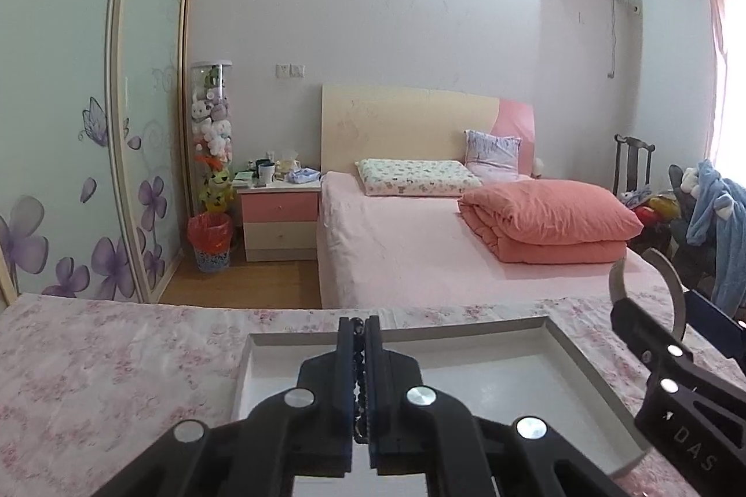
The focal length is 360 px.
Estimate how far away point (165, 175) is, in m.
1.75
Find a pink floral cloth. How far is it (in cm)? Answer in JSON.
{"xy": [68, 387], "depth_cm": 24.7}
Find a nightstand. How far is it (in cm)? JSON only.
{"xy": [280, 214], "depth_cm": 194.2}
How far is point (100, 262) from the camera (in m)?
1.12
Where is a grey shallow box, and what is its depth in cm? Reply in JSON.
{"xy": [509, 371], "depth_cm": 32.4}
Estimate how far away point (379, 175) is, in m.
1.85
